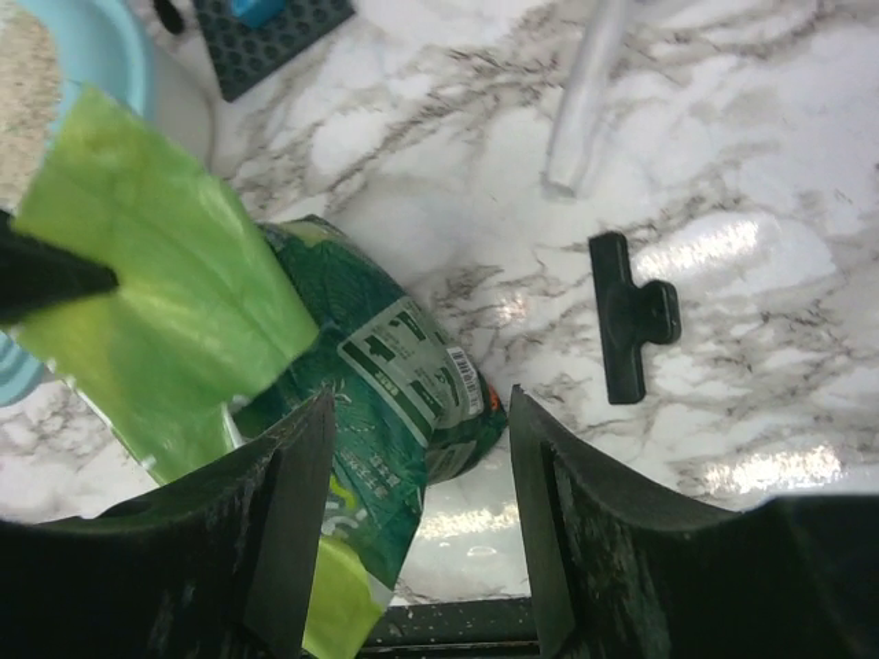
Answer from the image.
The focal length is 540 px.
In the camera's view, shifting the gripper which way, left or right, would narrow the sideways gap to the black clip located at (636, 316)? right
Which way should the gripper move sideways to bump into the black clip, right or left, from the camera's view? right
